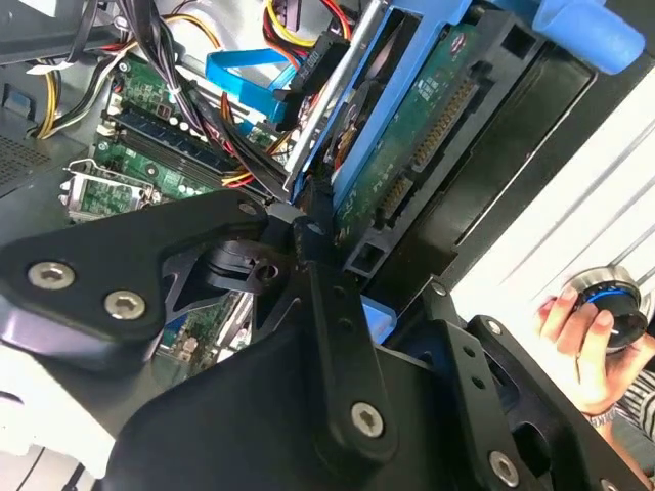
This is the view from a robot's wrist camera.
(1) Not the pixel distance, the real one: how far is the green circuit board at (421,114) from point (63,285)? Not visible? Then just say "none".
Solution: Approx. 8.6 cm.
